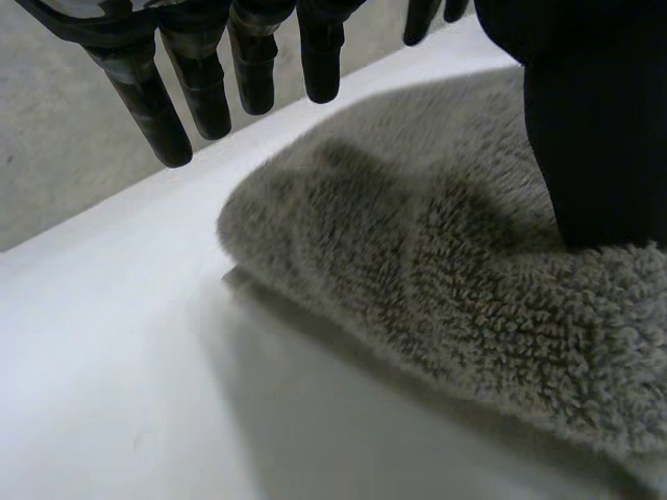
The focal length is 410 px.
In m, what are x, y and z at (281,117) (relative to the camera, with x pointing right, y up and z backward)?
(-0.081, 0.209, -0.625)

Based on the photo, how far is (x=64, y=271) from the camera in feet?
1.272

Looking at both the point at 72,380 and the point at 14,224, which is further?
the point at 14,224

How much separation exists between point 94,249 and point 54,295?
0.083m

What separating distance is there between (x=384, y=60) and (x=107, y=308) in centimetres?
63.0

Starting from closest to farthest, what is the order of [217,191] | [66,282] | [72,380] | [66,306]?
[72,380] → [66,306] → [66,282] → [217,191]

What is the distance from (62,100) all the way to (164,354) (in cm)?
49.3

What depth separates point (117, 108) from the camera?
22.67 inches

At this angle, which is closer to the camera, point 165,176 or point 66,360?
point 66,360

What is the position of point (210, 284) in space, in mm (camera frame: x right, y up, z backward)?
(-81, -21, -268)

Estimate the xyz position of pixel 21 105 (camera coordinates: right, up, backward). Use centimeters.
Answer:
(-40.3, 19.1, -52.2)

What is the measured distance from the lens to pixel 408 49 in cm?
73.5

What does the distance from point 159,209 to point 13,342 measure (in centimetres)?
19.6

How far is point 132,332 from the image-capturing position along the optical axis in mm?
248

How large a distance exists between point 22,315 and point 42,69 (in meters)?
0.370

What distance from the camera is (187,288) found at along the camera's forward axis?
10.84 inches

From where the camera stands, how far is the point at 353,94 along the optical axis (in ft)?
1.883

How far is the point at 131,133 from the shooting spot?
59.4cm

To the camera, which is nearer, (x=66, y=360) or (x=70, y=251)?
(x=66, y=360)

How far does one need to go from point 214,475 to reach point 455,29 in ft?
2.618

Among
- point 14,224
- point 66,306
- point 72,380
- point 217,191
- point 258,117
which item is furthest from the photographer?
point 258,117

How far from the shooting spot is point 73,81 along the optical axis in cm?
54.1

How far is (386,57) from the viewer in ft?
2.443
